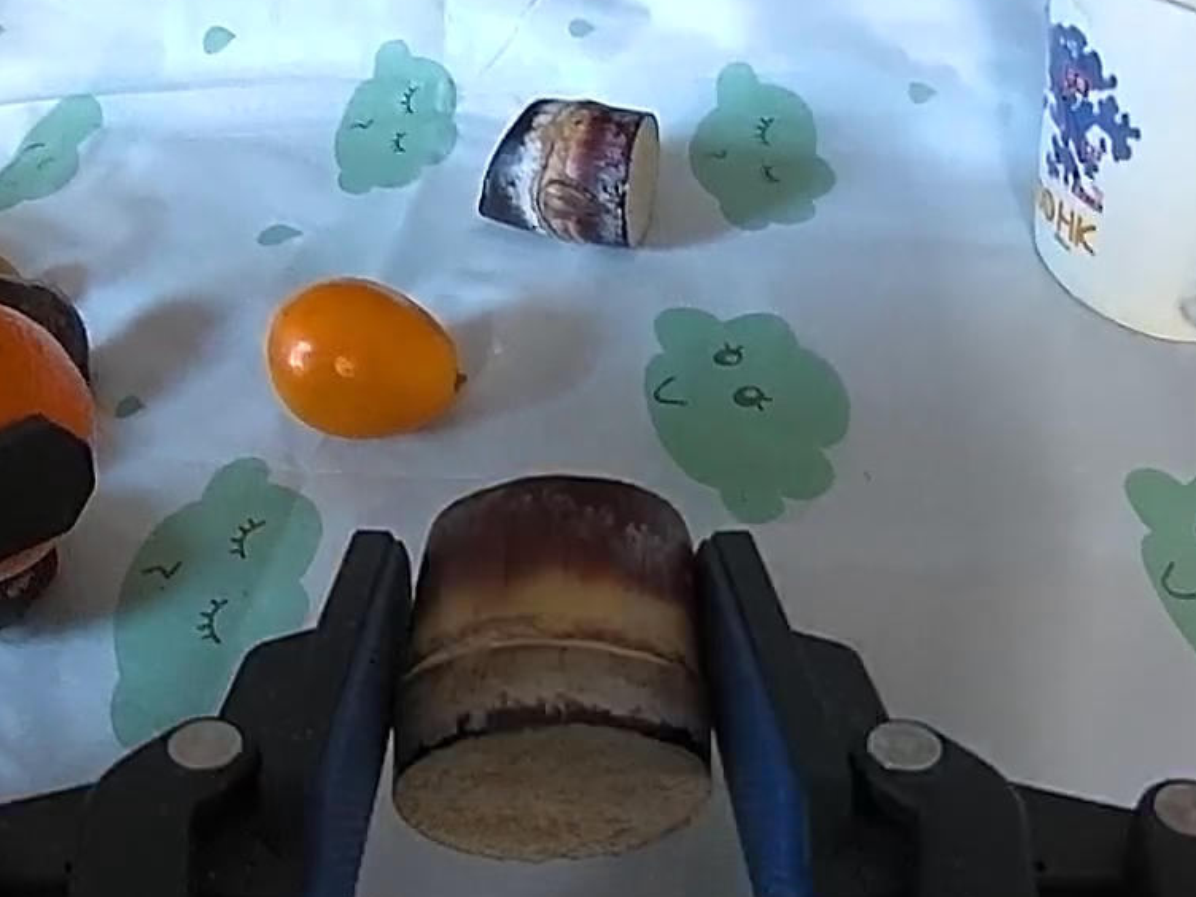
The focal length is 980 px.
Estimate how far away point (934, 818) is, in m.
0.066
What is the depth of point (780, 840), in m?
0.072
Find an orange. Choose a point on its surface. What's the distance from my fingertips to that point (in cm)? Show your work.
Where the fingertips would meet: pixel (553, 577), depth: about 12.9 cm
Orange: pixel (360, 365), depth: about 19.9 cm
Ahead = object depth - fingertip depth = 19.9 - 12.9 = 7.0 cm
Right of the fingertips: about -3.9 cm
Down from the fingertips: about -2.5 cm
Straight-line distance = sqrt(ahead^2 + right^2 + down^2) = sqrt(7.0^2 + (-3.9)^2 + (-2.5)^2) = 8.4 cm
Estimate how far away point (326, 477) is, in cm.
20.4
